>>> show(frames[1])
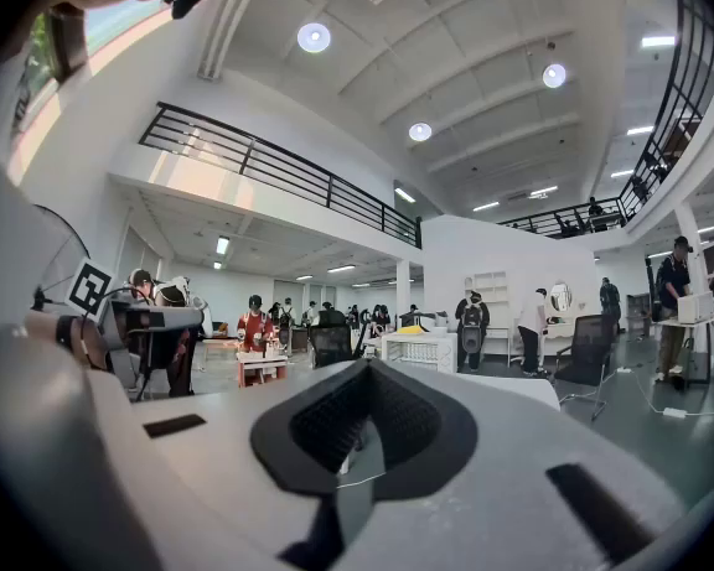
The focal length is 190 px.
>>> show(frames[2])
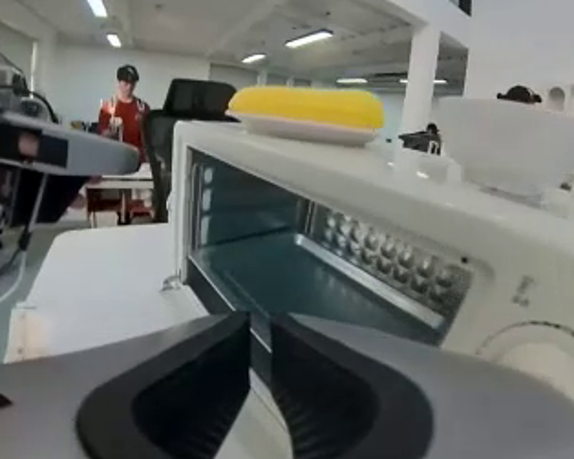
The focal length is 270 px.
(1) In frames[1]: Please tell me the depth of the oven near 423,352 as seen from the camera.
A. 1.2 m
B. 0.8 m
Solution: A. 1.2 m
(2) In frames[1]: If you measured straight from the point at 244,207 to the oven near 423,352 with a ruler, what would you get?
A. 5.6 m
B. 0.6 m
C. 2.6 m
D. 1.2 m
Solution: C. 2.6 m
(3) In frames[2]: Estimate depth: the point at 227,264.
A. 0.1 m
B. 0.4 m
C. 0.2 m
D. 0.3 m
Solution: B. 0.4 m
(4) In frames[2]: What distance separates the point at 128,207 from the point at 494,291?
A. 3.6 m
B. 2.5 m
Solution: B. 2.5 m
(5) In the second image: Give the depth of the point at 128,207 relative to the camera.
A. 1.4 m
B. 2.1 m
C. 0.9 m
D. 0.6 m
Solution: B. 2.1 m
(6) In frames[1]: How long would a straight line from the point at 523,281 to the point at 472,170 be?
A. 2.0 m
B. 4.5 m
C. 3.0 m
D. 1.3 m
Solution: B. 4.5 m
